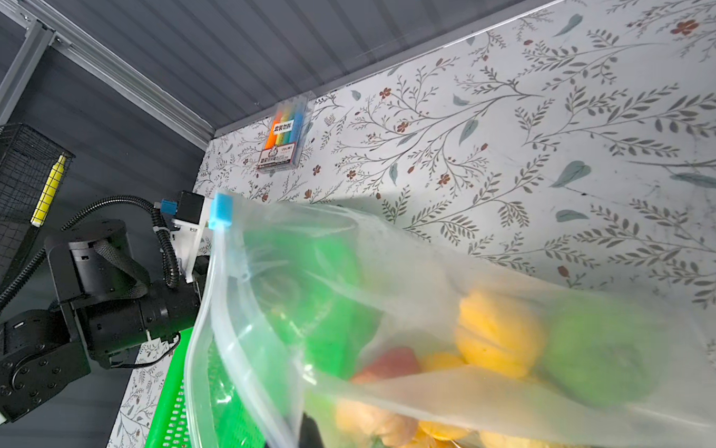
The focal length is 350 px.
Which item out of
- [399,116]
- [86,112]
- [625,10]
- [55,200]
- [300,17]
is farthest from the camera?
[86,112]

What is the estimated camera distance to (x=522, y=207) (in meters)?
0.38

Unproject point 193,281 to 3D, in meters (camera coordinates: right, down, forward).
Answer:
(-0.177, 0.057, 0.354)

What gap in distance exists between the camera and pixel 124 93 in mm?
714

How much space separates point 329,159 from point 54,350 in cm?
41.5

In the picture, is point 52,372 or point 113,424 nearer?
point 52,372

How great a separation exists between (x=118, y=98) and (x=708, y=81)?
892mm

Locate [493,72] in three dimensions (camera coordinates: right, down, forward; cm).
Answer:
(15.2, -16.5, 45.6)

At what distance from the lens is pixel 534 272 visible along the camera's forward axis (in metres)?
0.35

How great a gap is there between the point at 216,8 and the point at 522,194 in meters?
0.52

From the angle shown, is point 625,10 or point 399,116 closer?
point 625,10

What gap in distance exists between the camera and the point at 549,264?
0.34 meters

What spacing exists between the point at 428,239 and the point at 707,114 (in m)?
0.23

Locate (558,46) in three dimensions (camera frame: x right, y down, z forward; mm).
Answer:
(204, -174, 423)

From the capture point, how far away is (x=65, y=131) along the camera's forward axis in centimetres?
62.1

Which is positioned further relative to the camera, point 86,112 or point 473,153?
point 86,112

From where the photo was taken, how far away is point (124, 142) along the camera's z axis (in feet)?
2.34

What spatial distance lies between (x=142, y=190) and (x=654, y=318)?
2.750 feet

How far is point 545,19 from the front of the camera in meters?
0.45

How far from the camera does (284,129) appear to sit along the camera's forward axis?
2.074ft

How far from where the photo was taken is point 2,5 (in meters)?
0.54

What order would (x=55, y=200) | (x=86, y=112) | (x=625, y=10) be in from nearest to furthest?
(x=625, y=10), (x=55, y=200), (x=86, y=112)

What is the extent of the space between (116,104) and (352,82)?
523 mm
